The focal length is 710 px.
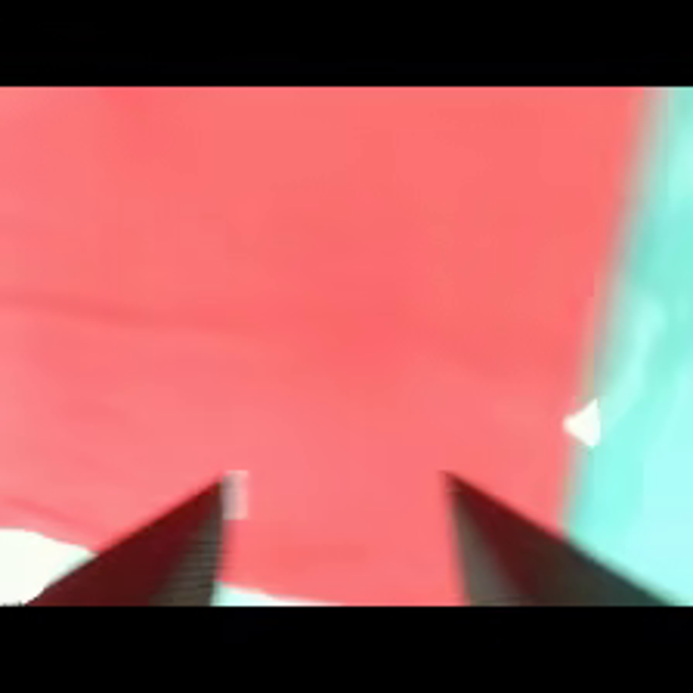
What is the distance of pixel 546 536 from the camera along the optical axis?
132 mm

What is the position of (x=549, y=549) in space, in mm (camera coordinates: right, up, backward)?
(44, -29, -126)

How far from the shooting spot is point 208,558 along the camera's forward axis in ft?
0.45

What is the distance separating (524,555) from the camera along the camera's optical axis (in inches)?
4.86

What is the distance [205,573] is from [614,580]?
0.07 meters

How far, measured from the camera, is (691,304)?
24.7 cm

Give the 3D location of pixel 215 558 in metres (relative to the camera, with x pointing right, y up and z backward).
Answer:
(-0.017, -0.035, -0.142)

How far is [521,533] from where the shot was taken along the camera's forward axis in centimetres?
13.3

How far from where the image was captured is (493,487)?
304mm

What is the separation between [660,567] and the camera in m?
0.29

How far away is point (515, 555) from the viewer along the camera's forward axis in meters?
0.12

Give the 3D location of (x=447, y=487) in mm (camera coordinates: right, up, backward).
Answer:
(64, -45, -310)

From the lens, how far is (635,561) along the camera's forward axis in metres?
0.30
